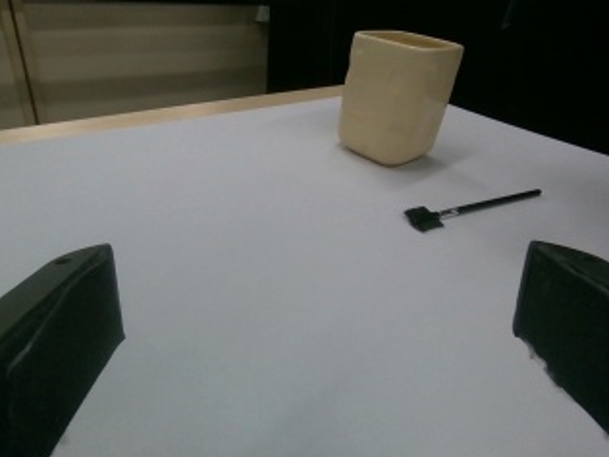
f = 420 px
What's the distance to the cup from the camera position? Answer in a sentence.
In this image, the depth of the cup is roughly 37 centimeters.

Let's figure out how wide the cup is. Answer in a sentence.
To grasp the cup, the gripper must open about 10 centimeters.

